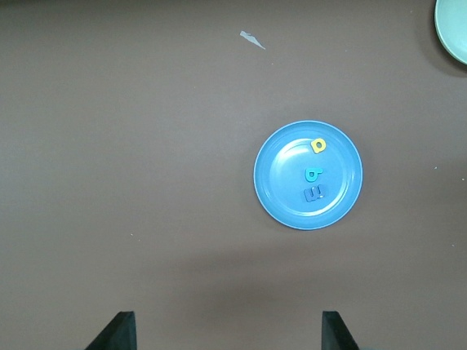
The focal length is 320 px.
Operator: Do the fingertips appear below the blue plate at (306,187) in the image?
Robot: Yes.
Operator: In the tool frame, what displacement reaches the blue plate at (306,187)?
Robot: You'd move 11.4 cm right, 4.8 cm up and 42.7 cm forward.
